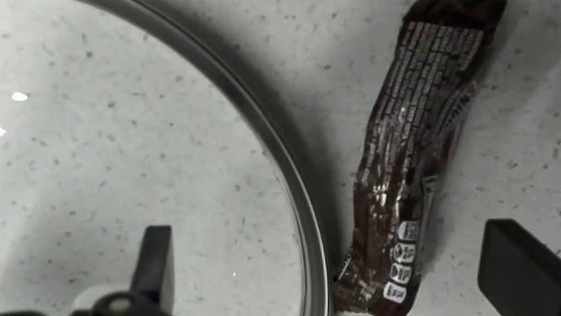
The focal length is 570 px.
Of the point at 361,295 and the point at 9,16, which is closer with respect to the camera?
the point at 9,16

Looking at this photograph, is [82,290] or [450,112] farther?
[82,290]

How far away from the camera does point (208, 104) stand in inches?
8.67

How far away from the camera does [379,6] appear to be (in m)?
0.22

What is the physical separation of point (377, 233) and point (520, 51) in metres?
0.09

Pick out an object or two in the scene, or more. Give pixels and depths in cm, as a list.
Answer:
- dark brown wrapped bar [415, 156]: 20.0 cm

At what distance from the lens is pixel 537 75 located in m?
0.23

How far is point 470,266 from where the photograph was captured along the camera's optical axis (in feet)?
0.83

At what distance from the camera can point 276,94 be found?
22.2 centimetres

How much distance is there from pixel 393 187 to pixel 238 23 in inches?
3.20

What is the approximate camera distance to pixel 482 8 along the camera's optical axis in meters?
0.20

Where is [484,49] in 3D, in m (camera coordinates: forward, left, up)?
(0.194, -0.065, 0.034)

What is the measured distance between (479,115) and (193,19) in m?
0.12

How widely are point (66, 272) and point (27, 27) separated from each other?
0.10m

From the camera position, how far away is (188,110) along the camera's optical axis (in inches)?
8.67

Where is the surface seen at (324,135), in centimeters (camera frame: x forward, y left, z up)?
(22.9, -1.7, 0.9)

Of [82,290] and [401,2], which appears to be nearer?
[401,2]

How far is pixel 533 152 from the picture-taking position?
0.784 ft
